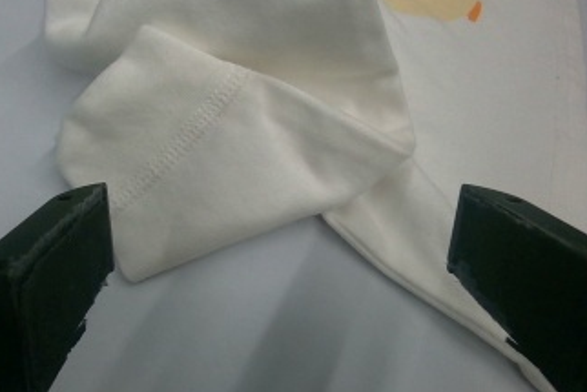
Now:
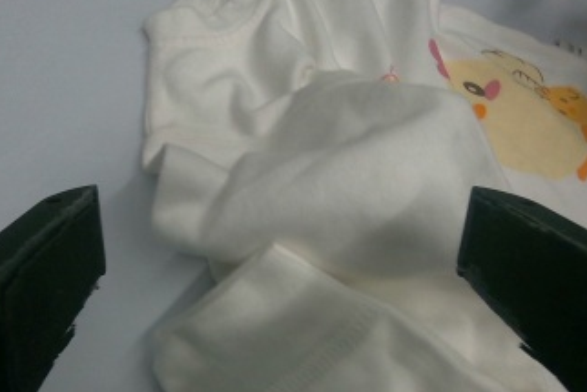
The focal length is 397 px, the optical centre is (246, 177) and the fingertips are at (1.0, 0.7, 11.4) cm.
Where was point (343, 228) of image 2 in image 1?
out of view
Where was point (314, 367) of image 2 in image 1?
[195, 127]
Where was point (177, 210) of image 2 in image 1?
[67, 22]
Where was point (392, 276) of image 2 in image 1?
[269, 54]
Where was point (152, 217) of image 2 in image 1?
[45, 31]
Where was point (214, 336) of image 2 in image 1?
[102, 112]
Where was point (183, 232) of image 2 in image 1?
[71, 38]
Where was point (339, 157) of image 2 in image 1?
out of view
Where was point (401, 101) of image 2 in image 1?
out of view
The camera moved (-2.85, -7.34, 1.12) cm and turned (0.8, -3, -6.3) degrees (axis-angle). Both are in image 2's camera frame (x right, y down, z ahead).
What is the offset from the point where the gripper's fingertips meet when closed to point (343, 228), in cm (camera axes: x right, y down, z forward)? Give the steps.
Match in image 1: out of view, so can't triangulate
Depth by eye ≈ 12.4 cm
Right of the camera = (x − centre x) × depth ÷ focal length = (343 − 246) × 12.4 ÷ 397 = 3.0 cm
Down from the camera = (y − centre y) × depth ÷ focal length = (228 − 177) × 12.4 ÷ 397 = 1.6 cm
Offset = (right, down, depth) − fingertips = (3.0, 1.6, 12.4) − (1.0, 0.7, 11.4) = (2.0, 0.9, 1.0) cm
Would closing now pinch that exact spot? maybe
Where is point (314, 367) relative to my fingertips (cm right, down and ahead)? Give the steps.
Match in image 1: (195, 127)
Lens distortion: small
With the camera's turn undone = (195, 127) rotated by (-0.8, 3, 6.3) degrees = (221, 129)
Disparity in y = 129 − 367 = -238 px
Pixels from centre = 129 − 177 = -48 px
Depth = (focal length × move down − pixels from centre × move ahead) ÷ disparity = (397 × (-7.34) − (-48) × 1.12) ÷ (-238) = (-2913.98 − (-53.76)) ÷ (-238) = -2860.22 ÷ (-238) = 12.0 cm
Right of the camera = (x − centre x) × depth ÷ focal length = (314 − 246) × 12.0 ÷ 397 = 2.1 cm
Down from the camera = (y − centre y) × depth ÷ focal length = (367 − 177) × 12.0 ÷ 397 = 5.7 cm
Offset = (right, down, depth) − fingertips = (2.1, 5.7, 12.0) − (1.0, 0.7, 11.4) = (1.1, 5.0, 0.6) cm
Would closing now pinch that exact spot? no
